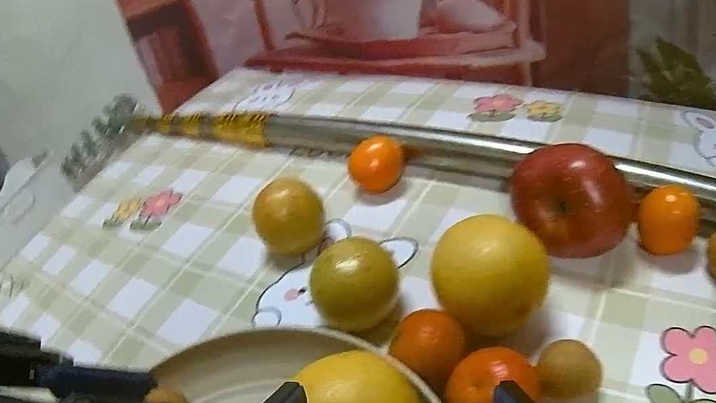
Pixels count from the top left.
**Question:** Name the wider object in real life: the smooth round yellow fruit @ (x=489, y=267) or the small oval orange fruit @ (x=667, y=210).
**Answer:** the smooth round yellow fruit

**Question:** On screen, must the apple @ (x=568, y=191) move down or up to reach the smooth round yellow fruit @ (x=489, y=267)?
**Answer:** down

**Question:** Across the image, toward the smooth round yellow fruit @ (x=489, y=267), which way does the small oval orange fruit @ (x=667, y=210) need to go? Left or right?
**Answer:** left

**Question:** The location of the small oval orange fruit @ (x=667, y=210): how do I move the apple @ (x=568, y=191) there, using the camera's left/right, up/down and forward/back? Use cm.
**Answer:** right by 5.8 centimeters, down by 0.7 centimeters, back by 0.0 centimeters

